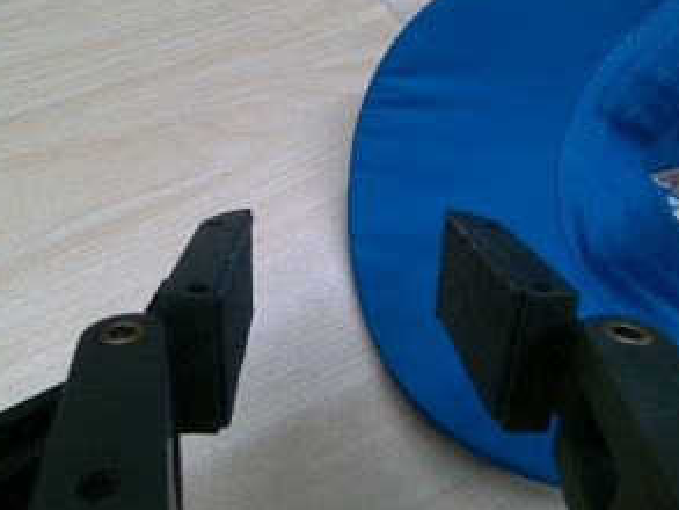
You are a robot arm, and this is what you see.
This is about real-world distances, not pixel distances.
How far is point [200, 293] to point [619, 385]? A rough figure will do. 6 centimetres
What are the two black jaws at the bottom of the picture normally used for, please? Gripping and holding objects
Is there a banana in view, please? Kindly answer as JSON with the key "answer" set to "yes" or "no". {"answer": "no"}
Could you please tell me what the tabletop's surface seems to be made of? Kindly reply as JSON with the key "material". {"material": "light wood or wood-look laminate"}
